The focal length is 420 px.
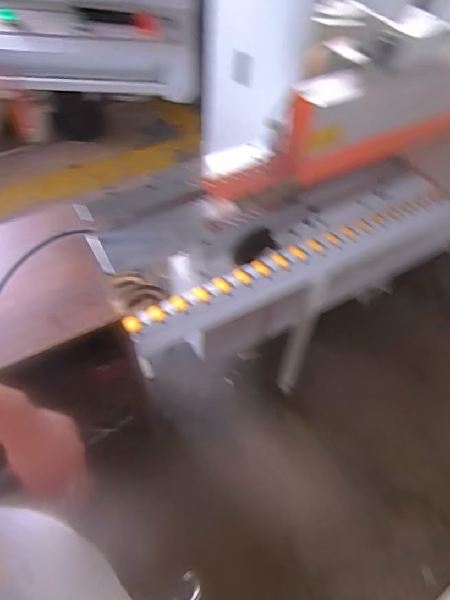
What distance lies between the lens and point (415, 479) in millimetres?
1558

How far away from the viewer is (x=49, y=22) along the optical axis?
84.2 centimetres

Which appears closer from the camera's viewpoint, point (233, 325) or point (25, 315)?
point (25, 315)

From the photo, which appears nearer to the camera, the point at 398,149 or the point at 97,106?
the point at 398,149

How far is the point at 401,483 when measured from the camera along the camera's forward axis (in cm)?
155.0

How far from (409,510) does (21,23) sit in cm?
178.7

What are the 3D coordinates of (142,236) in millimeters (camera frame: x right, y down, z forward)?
(-209, -172, 1070)

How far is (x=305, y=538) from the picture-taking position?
147.8 cm

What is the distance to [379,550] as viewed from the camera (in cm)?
140.3

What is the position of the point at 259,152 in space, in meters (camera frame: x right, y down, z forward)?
(0.096, -0.405, 1.095)

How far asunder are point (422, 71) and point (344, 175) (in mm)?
295

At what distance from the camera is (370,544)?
1.417m

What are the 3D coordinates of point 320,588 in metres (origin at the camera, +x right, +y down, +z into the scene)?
(0.307, 0.898, 1.384)

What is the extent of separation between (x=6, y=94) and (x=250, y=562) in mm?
2344

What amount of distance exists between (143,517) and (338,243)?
3.959 ft

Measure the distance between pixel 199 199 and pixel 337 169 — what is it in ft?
1.189

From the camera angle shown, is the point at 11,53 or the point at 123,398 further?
the point at 123,398

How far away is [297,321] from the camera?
5.475ft

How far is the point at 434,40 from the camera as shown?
2.880 feet

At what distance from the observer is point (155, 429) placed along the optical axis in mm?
1587

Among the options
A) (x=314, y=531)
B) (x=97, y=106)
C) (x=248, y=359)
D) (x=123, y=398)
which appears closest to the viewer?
(x=123, y=398)

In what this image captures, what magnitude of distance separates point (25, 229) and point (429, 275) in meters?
1.863

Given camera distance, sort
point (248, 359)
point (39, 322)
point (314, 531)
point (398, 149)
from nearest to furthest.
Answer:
point (39, 322) < point (398, 149) < point (314, 531) < point (248, 359)
